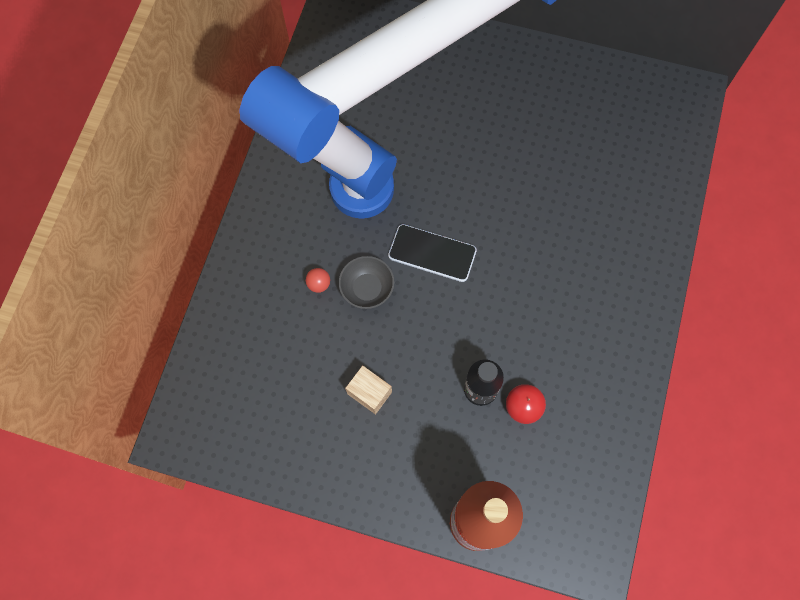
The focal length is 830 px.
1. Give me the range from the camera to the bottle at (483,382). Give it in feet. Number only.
4.2
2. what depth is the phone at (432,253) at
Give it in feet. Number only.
4.8
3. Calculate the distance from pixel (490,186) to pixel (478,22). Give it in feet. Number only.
1.3
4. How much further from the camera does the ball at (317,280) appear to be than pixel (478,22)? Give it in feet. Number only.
0.8
